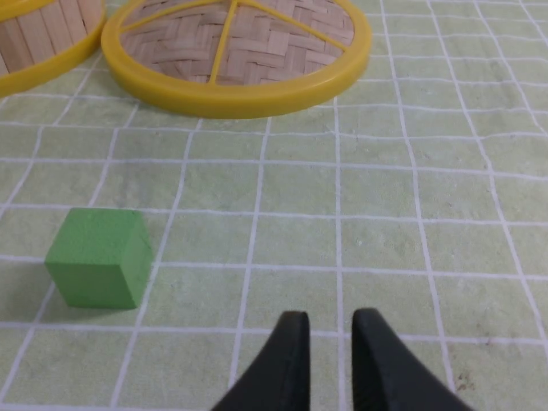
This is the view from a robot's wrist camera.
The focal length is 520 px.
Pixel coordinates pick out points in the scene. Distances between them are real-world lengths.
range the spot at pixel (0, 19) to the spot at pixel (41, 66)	4 cm
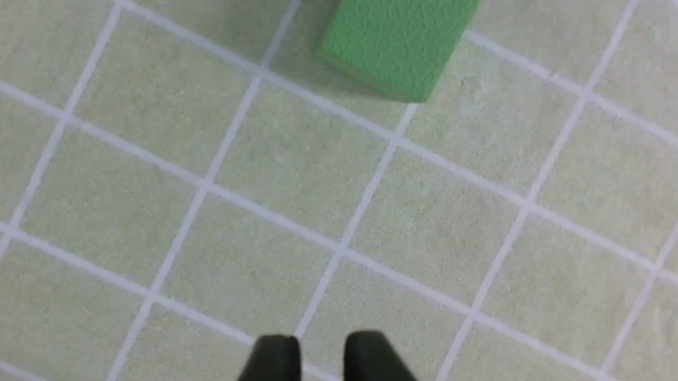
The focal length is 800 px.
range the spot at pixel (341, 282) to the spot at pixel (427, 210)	4 cm
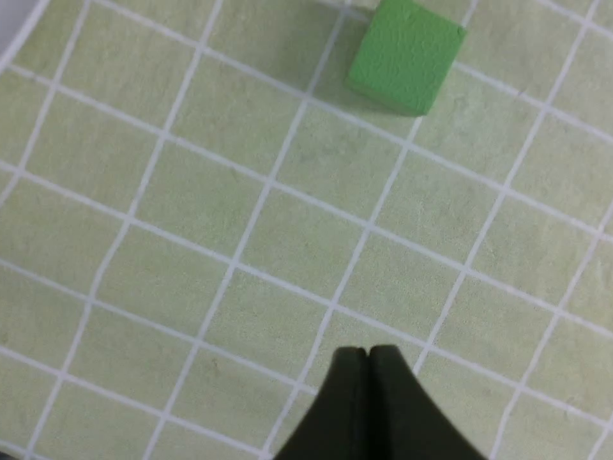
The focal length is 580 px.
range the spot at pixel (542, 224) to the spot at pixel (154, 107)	18 cm
